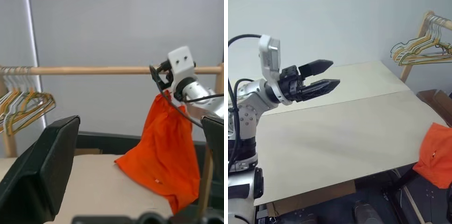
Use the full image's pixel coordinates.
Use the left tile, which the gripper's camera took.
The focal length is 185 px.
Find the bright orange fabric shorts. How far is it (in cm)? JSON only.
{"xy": [164, 152], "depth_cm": 58.4}
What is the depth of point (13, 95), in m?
0.712
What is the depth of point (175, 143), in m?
0.569
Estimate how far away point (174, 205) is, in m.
0.491
